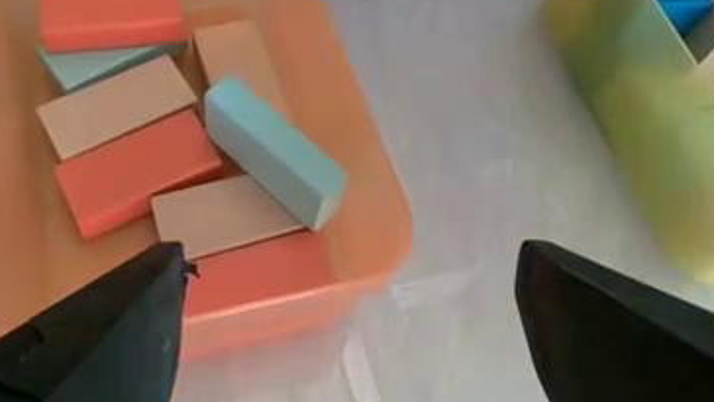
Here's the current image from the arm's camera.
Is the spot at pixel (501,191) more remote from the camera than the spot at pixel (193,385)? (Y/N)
Y
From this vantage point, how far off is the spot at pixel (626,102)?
I'd estimate 29.1 centimeters.
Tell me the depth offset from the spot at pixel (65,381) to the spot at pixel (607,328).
by 2.5 centimeters
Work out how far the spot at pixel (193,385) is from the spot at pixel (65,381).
Close to 17.4 centimeters.
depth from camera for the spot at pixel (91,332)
6.9 centimeters or so.
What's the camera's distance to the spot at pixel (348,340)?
I'd say 24.3 centimeters.
